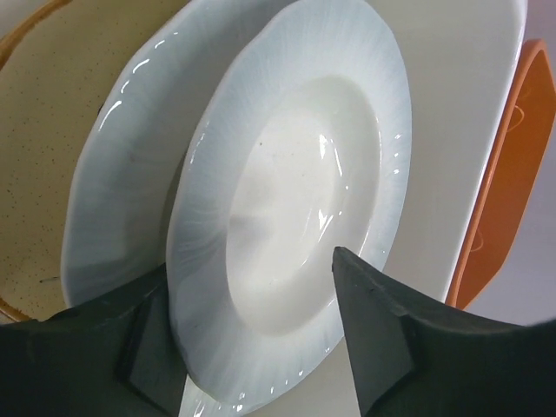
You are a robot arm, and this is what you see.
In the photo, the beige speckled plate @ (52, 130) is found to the left of the gripper.
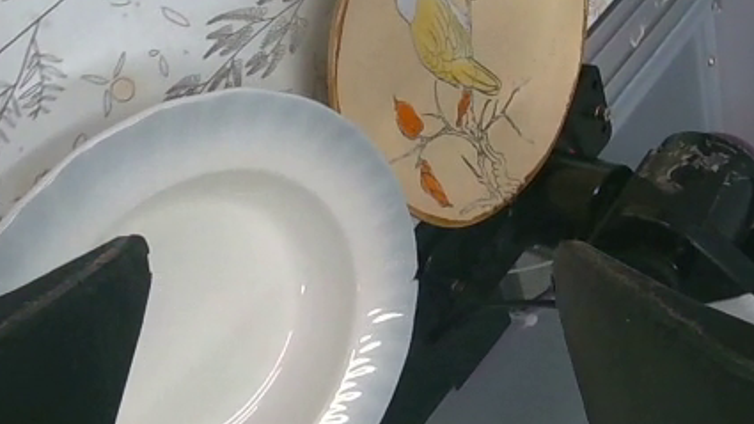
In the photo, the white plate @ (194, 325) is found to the left of the gripper.
